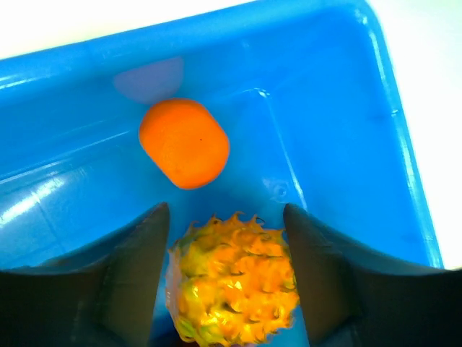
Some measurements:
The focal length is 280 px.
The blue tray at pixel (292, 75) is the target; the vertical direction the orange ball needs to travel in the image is up.
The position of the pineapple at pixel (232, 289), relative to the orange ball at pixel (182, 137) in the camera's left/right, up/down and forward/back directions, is 0.036 m right, 0.104 m down and 0.017 m back.
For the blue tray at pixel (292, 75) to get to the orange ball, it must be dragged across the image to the left.
